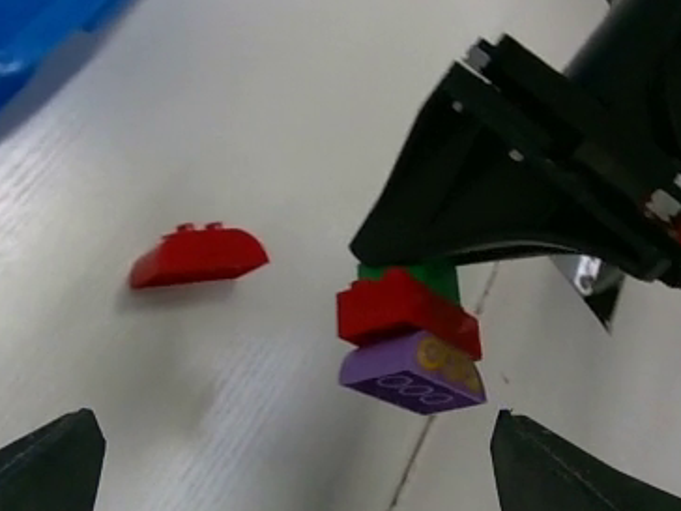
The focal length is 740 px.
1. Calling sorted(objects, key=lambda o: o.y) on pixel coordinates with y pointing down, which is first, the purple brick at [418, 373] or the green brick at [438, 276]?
the green brick
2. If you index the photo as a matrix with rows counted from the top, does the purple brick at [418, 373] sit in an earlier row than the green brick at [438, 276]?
no
